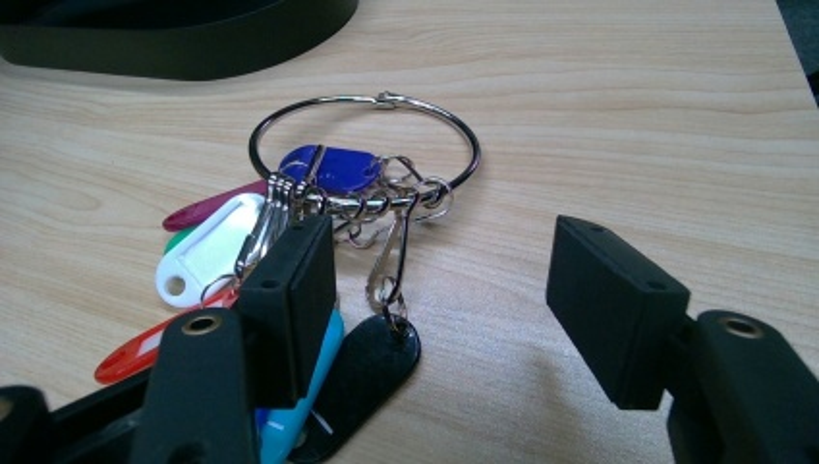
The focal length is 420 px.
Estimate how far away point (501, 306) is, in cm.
12.6
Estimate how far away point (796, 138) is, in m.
0.152
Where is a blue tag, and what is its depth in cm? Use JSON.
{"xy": [348, 174], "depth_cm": 16.2}
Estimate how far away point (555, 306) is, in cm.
10.5
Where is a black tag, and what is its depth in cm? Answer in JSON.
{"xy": [379, 352], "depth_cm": 11.7}
